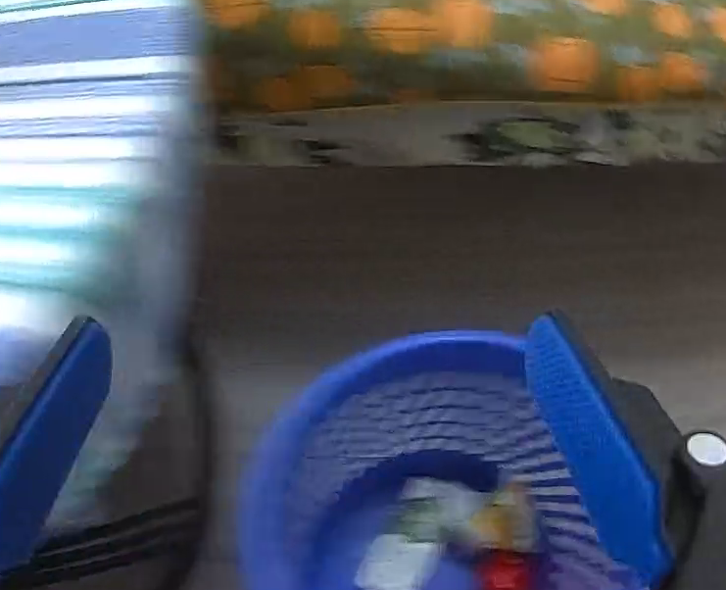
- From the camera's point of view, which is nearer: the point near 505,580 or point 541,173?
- the point near 505,580
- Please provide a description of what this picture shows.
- A gripper with two blue fingers is positioned above a blue perforated basket containing a few white, yellow and red items, with striped fabric on the left and patterned fabric along the top.
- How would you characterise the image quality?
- The image is noticeably blurred, and fine details are difficult to discern.
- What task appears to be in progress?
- Possibly placing items into a basket
